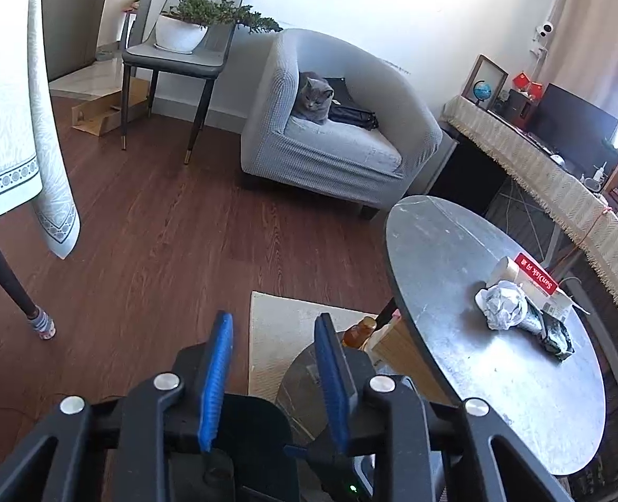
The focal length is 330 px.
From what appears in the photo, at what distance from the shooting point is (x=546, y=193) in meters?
1.01

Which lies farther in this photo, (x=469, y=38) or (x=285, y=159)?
(x=469, y=38)

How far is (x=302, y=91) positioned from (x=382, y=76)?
59.8 cm

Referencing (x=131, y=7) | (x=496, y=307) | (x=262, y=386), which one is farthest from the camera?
(x=131, y=7)

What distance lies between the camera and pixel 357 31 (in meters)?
1.35

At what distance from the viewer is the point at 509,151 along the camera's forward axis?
1.23 metres

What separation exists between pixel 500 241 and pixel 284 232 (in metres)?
0.79

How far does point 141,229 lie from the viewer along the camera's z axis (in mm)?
903

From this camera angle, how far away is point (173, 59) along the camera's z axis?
97.0 cm

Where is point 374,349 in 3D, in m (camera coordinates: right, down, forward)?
(0.097, 0.143, 0.450)

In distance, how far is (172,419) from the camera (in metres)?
0.07

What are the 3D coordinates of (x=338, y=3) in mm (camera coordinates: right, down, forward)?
(184, -1205, 1246)

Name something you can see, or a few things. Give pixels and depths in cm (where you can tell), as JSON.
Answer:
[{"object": "red-labelled packet", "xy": [536, 278], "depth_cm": 35.9}, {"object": "crumpled white wad", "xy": [503, 305], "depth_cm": 29.4}, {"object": "armchair", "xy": [339, 138], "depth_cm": 110.0}, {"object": "grey cat", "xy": [315, 99], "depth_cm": 99.4}, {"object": "dark table leg", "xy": [1, 270], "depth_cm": 36.2}, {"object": "dark wrapper", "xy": [555, 336]}]

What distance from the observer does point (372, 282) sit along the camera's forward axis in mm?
1153

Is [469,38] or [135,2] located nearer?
[469,38]

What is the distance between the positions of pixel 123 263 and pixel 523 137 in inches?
63.33

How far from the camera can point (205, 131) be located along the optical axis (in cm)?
153.0

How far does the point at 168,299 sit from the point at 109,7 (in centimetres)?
260.3
